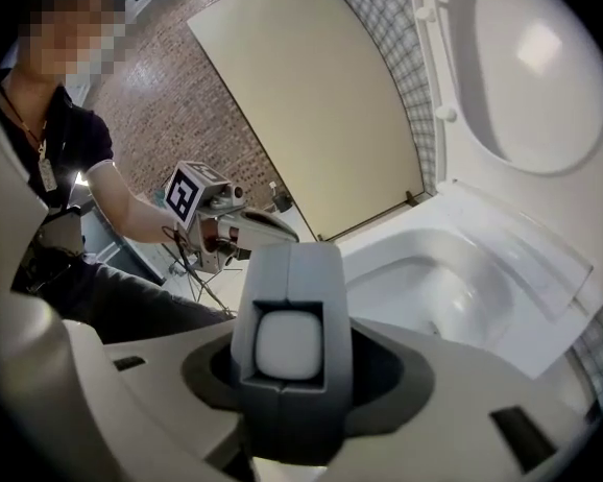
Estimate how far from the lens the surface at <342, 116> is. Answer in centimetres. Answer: 72.3
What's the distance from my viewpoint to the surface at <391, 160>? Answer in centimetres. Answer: 83.1
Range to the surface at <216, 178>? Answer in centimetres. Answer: 19.9
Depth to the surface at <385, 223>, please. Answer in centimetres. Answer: 33.0
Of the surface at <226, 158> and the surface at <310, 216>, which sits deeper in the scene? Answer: surface at <226, 158>
